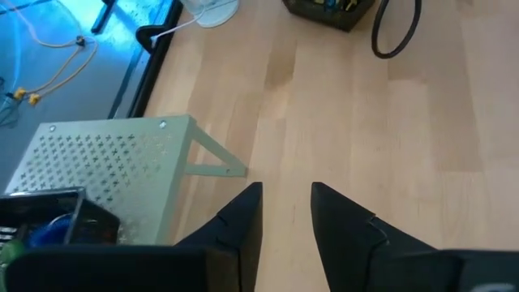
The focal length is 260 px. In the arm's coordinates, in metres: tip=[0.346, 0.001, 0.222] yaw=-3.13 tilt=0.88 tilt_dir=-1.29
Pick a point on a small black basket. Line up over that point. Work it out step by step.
Small black basket: at (29, 208)
Where the gripper would land: (332, 254)
Offset right in the picture ~ -0.233 m
Offset up in the picture ~ 0.026 m
Picture right, in the arm's axes = (cos(yaw), sin(yaw)) = (cos(-3.13), sin(-3.13)) = (-1.000, -0.012)
Picture up, in the arm's axes = (-sin(yaw), cos(yaw)) = (0.012, -1.000)
Move = offset right * picture right + offset up * picture up = -0.233 * (-1.000, -0.012) + 0.026 * (0.012, -1.000) = (0.233, -0.023) m
Goal = tip + move = (0.346, 0.001) + (0.233, -0.023) = (0.579, -0.022) m
Distance to move = sqrt(0.233**2 + (-0.023)**2) = 0.234 m
Already lined up (within 0.02 m)? 0.234 >= 0.02, so no
